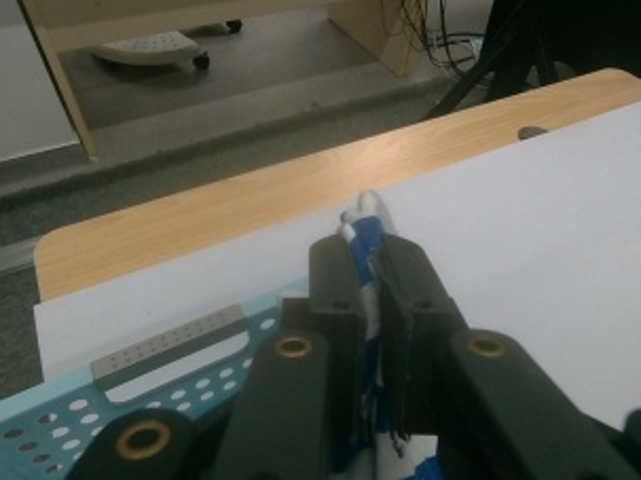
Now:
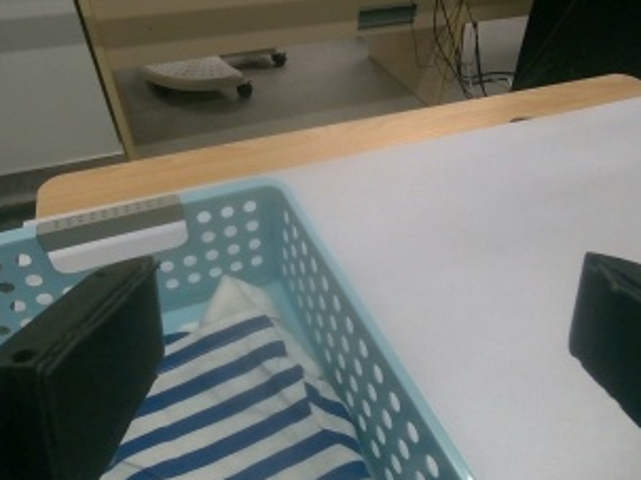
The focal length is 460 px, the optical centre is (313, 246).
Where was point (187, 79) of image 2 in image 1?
[138, 52]
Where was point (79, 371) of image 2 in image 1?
on the gripper
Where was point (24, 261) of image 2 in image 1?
[80, 405]
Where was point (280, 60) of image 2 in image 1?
[236, 25]
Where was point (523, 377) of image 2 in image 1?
hidden
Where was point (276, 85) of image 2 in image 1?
[234, 54]
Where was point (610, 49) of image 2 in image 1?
[579, 18]
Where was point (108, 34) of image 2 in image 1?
[50, 12]
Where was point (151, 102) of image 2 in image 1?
[100, 79]
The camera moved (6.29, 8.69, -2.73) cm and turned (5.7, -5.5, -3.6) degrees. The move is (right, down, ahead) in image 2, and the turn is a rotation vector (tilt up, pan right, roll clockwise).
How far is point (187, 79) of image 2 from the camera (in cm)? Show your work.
Match in image 1: (138, 52)
Lens distortion: small
With the camera's turn undone = (138, 52) rotated by (-5.7, 5.5, 3.6) degrees = (202, 100)
Disparity in y = 100 - 79 = 21 px
Pixels from centre = 100 - 246 = -146 px
Depth = (focal length * move down - pixels from centre * move ahead) / disparity = (460 * 8.69 - (-146) * (-2.73)) / 21 = (3997.4 - 398.58) / 21 = 3598.82 / 21 = 171.4 cm
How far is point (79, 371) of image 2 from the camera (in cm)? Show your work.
Match in image 1: it moves with the camera, so can't triangulate
Depth ~ 6.4 cm
